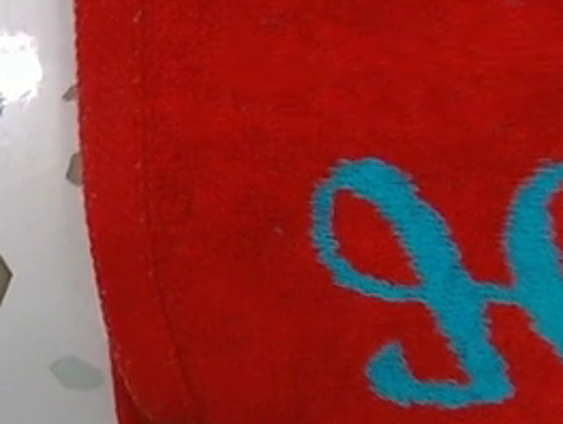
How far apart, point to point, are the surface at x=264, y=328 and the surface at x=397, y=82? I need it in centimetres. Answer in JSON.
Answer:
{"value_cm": 4.7}
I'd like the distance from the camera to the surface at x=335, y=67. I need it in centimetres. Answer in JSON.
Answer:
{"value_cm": 13.1}
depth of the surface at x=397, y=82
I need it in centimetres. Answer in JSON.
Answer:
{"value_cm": 13.3}
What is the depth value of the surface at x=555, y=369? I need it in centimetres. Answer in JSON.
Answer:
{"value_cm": 15.4}
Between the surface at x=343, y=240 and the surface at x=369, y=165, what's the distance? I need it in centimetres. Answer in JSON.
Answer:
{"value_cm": 1.3}
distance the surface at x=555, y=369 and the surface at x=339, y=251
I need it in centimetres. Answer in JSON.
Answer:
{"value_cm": 4.8}
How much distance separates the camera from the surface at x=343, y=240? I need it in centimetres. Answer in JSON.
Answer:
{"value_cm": 14.1}
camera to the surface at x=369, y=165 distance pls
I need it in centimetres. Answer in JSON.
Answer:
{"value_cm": 13.7}
